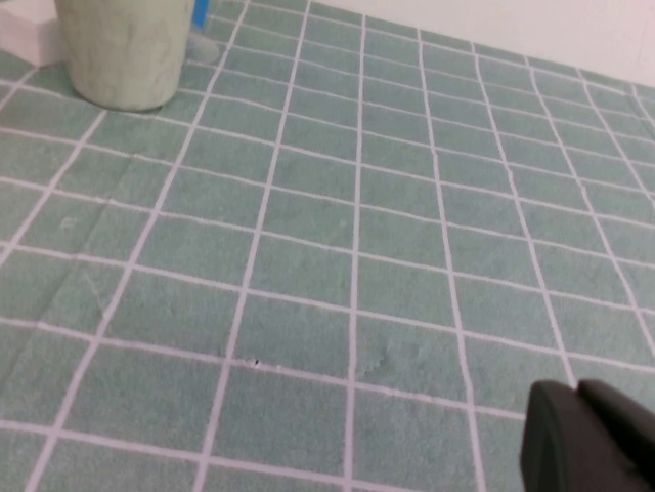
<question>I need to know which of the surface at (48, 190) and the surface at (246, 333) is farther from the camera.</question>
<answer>The surface at (48, 190), by depth.</answer>
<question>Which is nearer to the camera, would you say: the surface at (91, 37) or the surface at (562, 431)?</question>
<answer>The surface at (562, 431) sits closer.</answer>
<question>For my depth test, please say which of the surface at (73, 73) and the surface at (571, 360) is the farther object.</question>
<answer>The surface at (73, 73) is further away.</answer>
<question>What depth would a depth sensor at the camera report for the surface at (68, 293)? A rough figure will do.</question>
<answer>24 cm from the camera.</answer>
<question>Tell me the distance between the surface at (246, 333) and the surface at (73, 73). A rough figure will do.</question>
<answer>roughly 19 cm</answer>
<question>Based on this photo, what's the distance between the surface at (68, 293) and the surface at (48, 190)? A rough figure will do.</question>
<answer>Around 7 cm, point to point.</answer>
